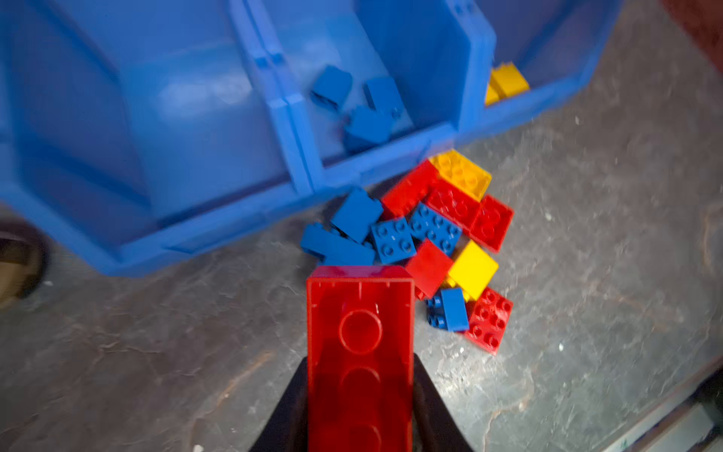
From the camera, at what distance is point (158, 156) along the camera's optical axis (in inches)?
9.83

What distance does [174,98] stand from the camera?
0.268 meters

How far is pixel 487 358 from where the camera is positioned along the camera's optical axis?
0.784 ft

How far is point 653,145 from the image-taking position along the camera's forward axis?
33.1 cm

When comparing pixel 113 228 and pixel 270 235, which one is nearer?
pixel 113 228

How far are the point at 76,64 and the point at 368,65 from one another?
0.272 metres

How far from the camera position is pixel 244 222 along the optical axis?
0.201m

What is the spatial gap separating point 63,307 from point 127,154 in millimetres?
132

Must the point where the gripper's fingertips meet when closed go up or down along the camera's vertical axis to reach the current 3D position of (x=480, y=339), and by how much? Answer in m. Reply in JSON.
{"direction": "down", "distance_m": 0.046}

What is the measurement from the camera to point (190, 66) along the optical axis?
28.0 centimetres

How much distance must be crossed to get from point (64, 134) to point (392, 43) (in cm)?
29.4

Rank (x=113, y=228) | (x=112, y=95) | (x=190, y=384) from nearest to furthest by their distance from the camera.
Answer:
1. (x=113, y=228)
2. (x=190, y=384)
3. (x=112, y=95)

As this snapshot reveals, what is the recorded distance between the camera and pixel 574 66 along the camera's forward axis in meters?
0.261

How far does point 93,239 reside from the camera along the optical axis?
0.161m

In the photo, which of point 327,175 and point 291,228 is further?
point 291,228

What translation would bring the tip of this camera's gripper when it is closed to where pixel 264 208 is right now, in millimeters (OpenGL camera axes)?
(-73, 61, -101)

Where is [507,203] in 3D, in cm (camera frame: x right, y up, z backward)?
(16.8, 2.1, -28.6)

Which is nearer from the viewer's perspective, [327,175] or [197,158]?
[327,175]

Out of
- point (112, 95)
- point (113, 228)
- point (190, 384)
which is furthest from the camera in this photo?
point (112, 95)

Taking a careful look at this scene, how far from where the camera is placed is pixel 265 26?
0.560 ft

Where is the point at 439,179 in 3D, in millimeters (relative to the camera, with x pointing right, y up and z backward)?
(82, 41, -257)

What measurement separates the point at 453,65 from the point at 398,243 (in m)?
0.148

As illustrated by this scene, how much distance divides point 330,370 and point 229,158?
0.243m

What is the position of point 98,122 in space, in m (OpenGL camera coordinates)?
(-0.215, 0.078, -0.208)

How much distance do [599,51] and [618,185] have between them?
0.152 m

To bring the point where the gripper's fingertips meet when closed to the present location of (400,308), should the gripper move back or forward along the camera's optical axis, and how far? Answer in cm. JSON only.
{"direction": "back", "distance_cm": 1.9}

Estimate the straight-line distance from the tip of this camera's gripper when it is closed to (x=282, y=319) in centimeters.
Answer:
15.2
